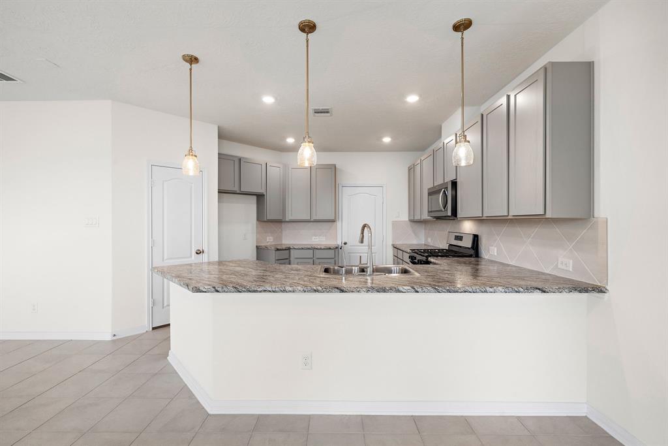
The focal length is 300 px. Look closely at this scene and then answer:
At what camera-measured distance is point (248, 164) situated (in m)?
4.71

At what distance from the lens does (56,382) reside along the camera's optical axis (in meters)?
2.36

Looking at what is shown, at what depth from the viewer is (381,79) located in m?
2.72

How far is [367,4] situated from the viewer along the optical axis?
1.82m

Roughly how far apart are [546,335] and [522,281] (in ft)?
1.23

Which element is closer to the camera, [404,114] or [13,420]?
[13,420]

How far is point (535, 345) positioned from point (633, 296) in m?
0.59

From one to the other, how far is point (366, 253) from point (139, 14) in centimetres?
449

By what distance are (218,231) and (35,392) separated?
2776 mm

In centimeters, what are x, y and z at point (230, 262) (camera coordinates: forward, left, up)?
(277, 95, -37)

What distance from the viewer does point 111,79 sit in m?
2.75

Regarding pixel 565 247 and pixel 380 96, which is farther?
pixel 380 96

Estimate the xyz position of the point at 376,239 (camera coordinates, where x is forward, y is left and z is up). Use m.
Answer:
(5.46, -0.78, -0.31)

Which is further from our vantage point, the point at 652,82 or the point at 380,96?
the point at 380,96

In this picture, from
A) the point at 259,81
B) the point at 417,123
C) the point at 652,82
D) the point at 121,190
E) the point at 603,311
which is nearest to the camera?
the point at 652,82

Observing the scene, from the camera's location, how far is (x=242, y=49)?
227 cm

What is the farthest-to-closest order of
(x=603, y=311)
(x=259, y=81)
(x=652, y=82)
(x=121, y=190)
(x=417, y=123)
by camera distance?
(x=417, y=123)
(x=121, y=190)
(x=259, y=81)
(x=603, y=311)
(x=652, y=82)

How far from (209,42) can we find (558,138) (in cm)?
242

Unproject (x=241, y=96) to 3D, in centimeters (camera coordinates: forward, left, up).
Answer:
(308, 95, 129)

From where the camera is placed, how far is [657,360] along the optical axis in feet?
4.94

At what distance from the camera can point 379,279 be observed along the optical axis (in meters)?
1.93

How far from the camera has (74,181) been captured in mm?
3264

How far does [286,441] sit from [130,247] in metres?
2.80
